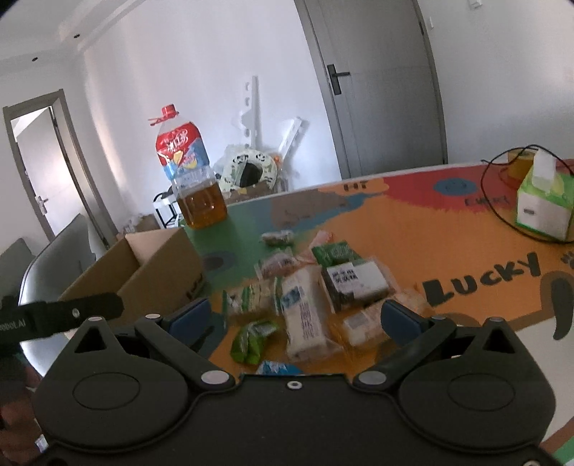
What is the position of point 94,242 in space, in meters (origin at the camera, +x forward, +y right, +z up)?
(2.410, -2.266, -0.061)

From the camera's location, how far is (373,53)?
1485 mm

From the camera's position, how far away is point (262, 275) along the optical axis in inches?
14.13

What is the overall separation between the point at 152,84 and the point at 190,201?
1.969 meters

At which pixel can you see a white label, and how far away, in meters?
(353, 281), 0.276 meters

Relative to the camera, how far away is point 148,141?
6.750 feet

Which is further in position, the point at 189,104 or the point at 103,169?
the point at 103,169

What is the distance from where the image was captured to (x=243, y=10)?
1409 mm

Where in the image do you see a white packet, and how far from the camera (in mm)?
[305,323], 242 mm

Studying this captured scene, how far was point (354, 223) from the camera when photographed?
44.1cm

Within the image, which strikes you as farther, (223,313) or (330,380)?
(223,313)

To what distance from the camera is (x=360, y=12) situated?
1329mm

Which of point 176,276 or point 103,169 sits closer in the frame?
point 176,276

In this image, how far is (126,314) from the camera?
0.243 metres

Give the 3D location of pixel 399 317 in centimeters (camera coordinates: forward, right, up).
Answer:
(10.3, 4.4, -3.4)

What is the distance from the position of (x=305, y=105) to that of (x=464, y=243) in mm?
1750

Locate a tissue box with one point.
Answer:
(544, 201)

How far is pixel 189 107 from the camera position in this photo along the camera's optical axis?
6.116ft

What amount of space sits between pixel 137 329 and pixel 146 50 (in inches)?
99.52

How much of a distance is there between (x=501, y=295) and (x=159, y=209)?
253.1 cm

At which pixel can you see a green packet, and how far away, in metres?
(253,341), 0.247 metres
